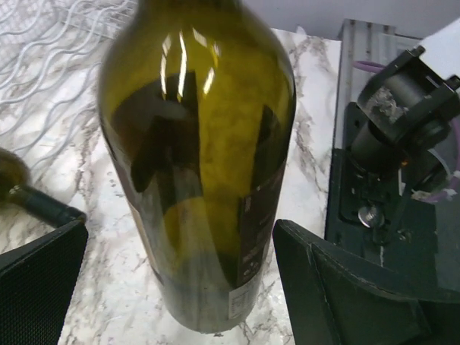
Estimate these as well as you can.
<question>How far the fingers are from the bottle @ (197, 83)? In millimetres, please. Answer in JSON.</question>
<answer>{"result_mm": 73}</answer>
